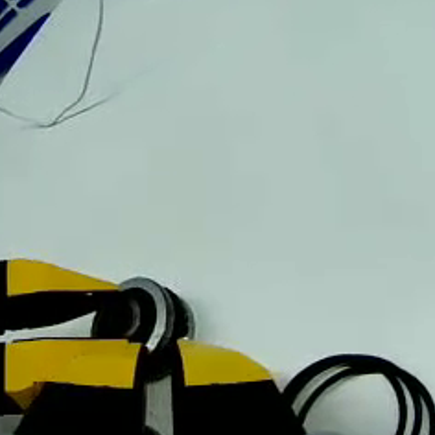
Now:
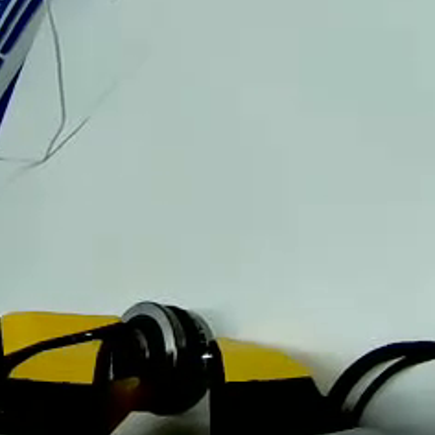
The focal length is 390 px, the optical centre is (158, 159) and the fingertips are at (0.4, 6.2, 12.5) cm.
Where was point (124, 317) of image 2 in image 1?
[121, 286]
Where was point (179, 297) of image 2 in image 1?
[166, 277]
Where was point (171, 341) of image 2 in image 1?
[163, 316]
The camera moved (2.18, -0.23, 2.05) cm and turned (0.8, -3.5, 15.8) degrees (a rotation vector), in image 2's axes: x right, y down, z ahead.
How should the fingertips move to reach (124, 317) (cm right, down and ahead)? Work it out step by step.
Same point in image 1: (121, 286)
Lens distortion: large, but it has little effect on this depth
Without the rotation = (121, 286) rotated by (-0.8, 3.5, -15.8) degrees = (181, 294)
Shift in x = 181 − 124 = 57 px
Pixels from centre = 181 − 158 = 23 px
Depth = (focal length × move right − pixels from centre × move ahead) / shift = (390 × 2.18 − 23 × 2.05) / 57 = (850.2 − 47.15) / 57 = 803.05 / 57 = 14.1 cm
Right of the camera ≈ -1.3 cm
Down from the camera ≈ 6.1 cm
Offset = (right, down, depth) − fingertips = (-1.3, 6.1, 14.1) − (0.4, 6.2, 12.5) = (-1.7, -0.1, 1.6) cm
Would closing now pinch that exact spot? no
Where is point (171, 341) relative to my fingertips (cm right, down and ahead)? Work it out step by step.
Same point in image 1: (163, 316)
Lens distortion: large, but it has little effect on this depth
Without the rotation = (163, 316) rotated by (-0.8, 3.5, -15.8) degrees = (231, 313)
Shift in x = 231 − 171 = 60 px
Pixels from centre = 231 − 158 = 73 px
Depth = (focal length × move right − pixels from centre × move ahead) / shift = (390 × 2.18 − 73 × 2.05) / 60 = (850.2 − 149.65) / 60 = 700.55 / 60 = 11.7 cm
Right of the camera ≈ 0.4 cm
Down from the camera ≈ 5.9 cm
Offset = (right, down, depth) − fingertips = (0.4, 5.9, 11.7) − (0.4, 6.2, 12.5) = (0.0, -0.3, -0.8) cm
Would closing now pinch that exact spot? yes
